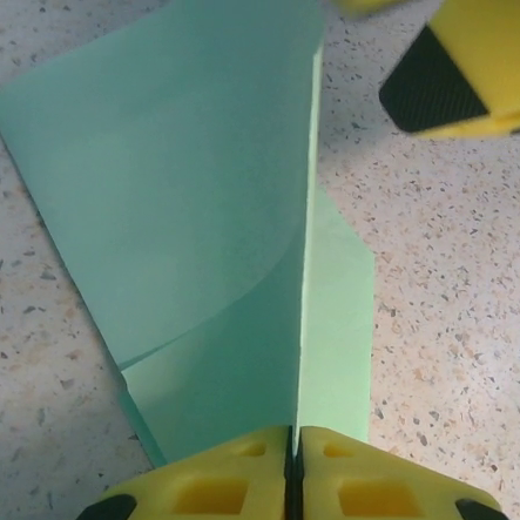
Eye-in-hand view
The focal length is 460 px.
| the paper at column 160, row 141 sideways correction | 1.8 in left |
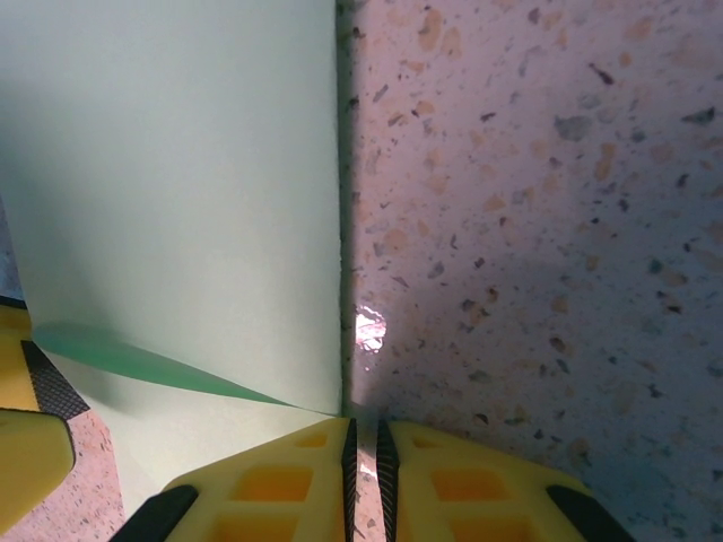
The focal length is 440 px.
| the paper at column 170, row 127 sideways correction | 1.7 in left |
